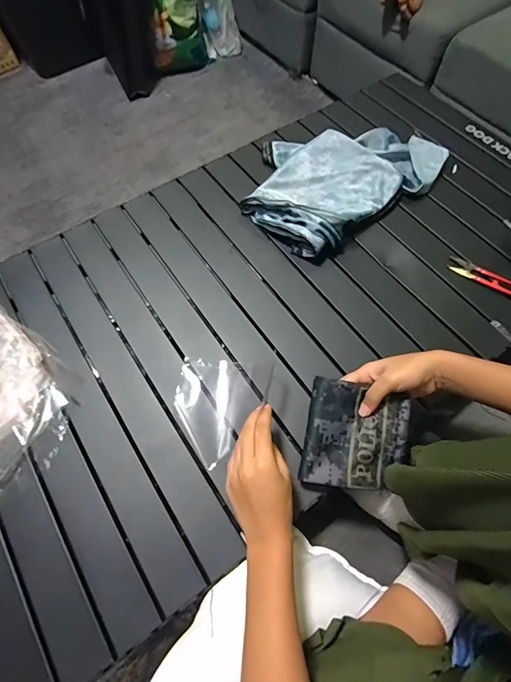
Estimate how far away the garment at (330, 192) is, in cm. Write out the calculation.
Edge pixels: (267, 231), (419, 137)
True size: about 32.5 cm
Size in the image = sqrt((419 - 267)^2 + (231 - 137)^2) = 179 px
Focal length: about 360 px
Distance from the camera = focal length * true size / size in the image = 360 * 32.5 / 179 = 65.4 cm
